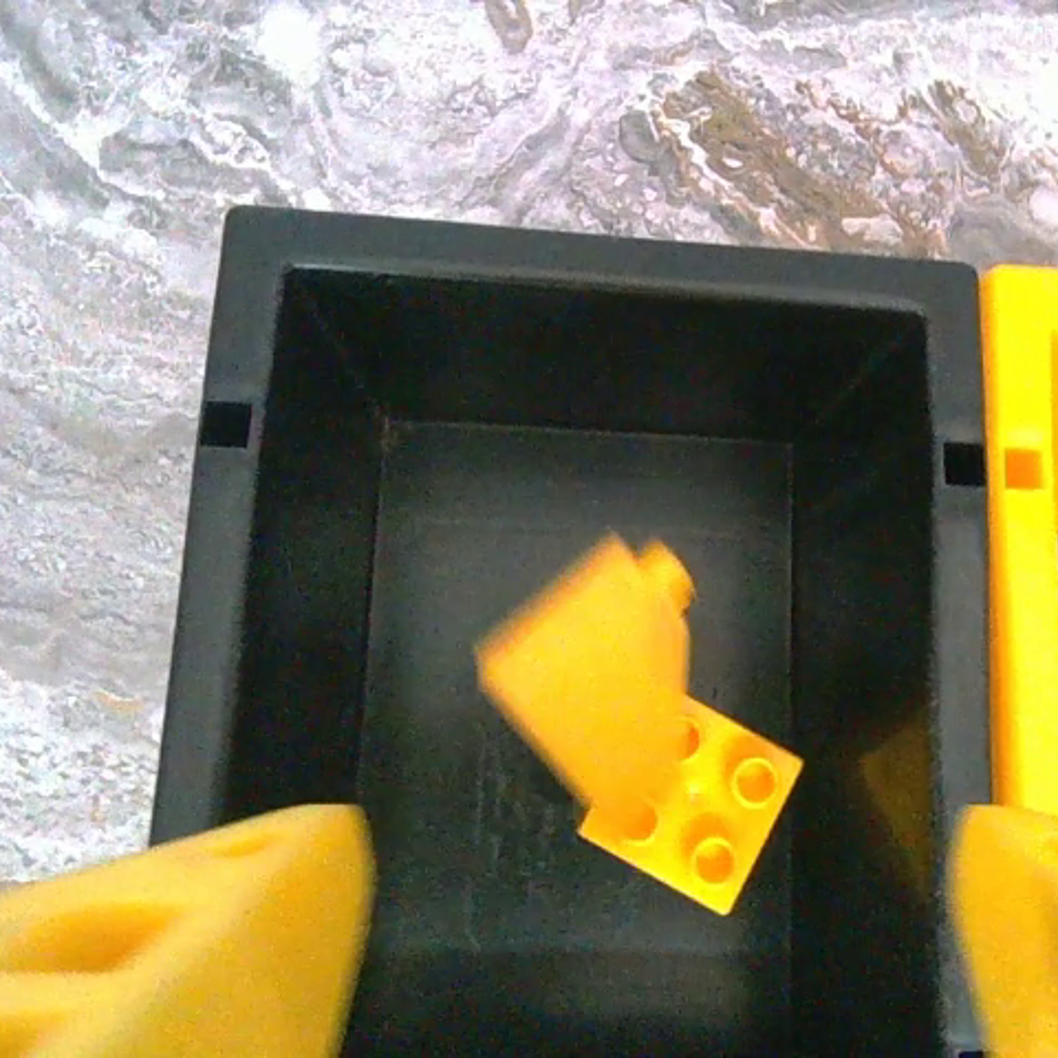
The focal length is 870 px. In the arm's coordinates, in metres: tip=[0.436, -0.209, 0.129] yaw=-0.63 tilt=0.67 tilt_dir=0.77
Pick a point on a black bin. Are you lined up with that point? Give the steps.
Black bin: pixel (448, 402)
Spot straight below the gripper: (614, 801)
Gap right in the image ≈ -0.035 m
Gap up in the image ≈ 0.082 m
Image right, in the arm's axes = (cos(yaw), sin(yaw)) = (cos(-0.63), sin(-0.63)) = (0.808, -0.589)
Image up, in the arm's axes = (-sin(yaw), cos(yaw)) = (0.589, 0.808)
Move = gap right * image right + gap up * image up = -0.035 * (0.808, -0.589) + 0.082 * (0.589, 0.808) = (0.020, 0.087) m
Target = tip + move = (0.436, -0.209) + (0.020, 0.087) = (0.456, -0.122) m
Distance to move = sqrt(0.020^2 + 0.087^2) = 0.089 m
Lined up (within 0.02 m)? 0.089 >= 0.02, so no
